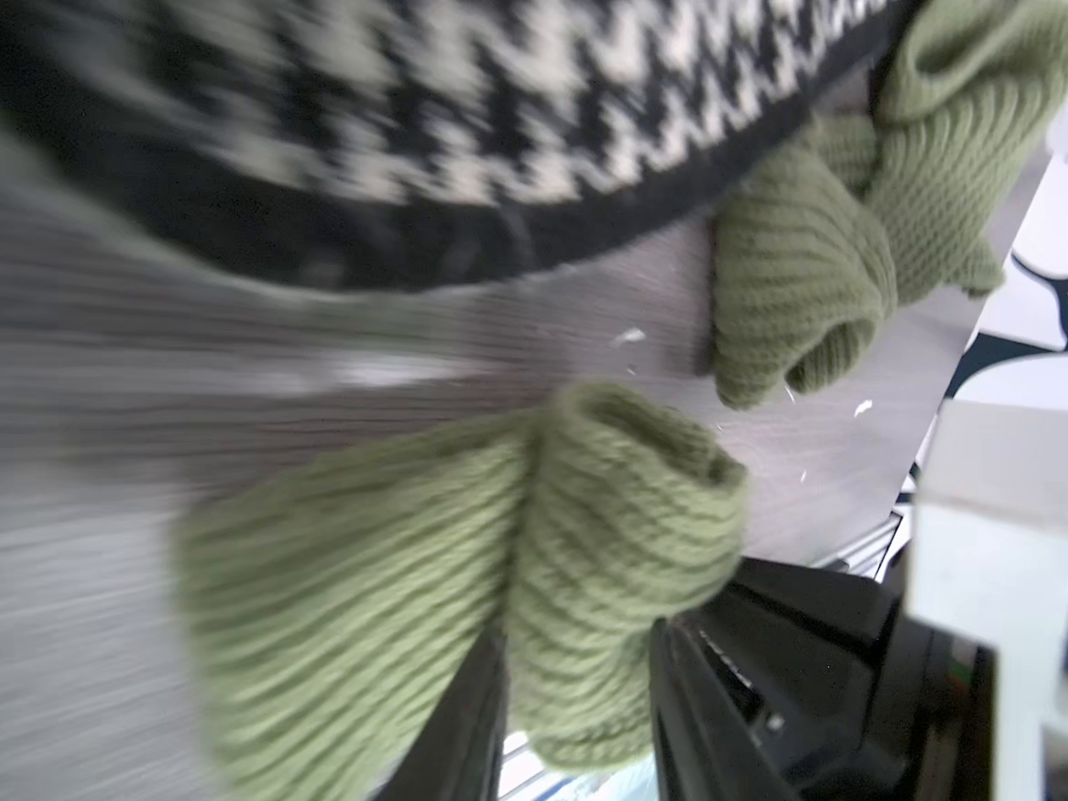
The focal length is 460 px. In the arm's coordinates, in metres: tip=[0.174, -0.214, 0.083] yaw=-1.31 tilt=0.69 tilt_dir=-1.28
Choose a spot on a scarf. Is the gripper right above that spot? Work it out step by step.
Scarf: pixel (615, 512)
Spot straight below the gripper: (483, 552)
Offset right in the image ≈ 0.023 m
Offset up in the image ≈ 0.016 m
Image right, in the arm's axes = (cos(yaw), sin(yaw)) = (cos(-1.31), sin(-1.31)) = (0.258, -0.966)
Image up, in the arm's axes = (-sin(yaw), cos(yaw)) = (0.966, 0.258)
Move = offset right × image right + offset up × image up = 0.023 × (0.258, -0.966) + 0.016 × (0.966, 0.258) = (0.021, -0.018) m
Goal = tip + move = (0.174, -0.214) + (0.021, -0.018) = (0.195, -0.232) m
Length of the move = √(0.021² + (-0.018)²) = 0.028 m
Lined up (within 0.02 m)? 0.028 ≥ 0.02, so no
